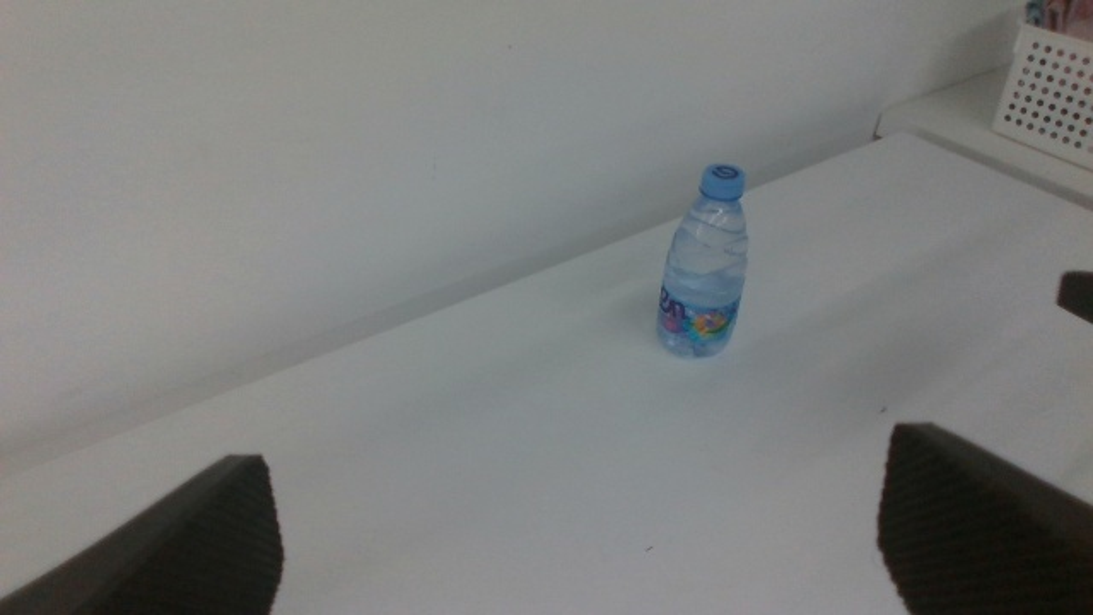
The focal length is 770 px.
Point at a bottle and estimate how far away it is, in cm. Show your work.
Pixel: (707, 255)
Opposite edges: (690, 355), (722, 165)
Size in the image = √((722 - 690)² + (355 - 165)²) = 193 px
Actual size ≈ 15.8 cm
Depth = focal length · actual size / size in the image = 770 · 15.8 / 193 = 63.0 cm
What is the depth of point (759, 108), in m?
0.887
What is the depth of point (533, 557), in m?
0.501
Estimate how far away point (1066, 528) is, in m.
0.084
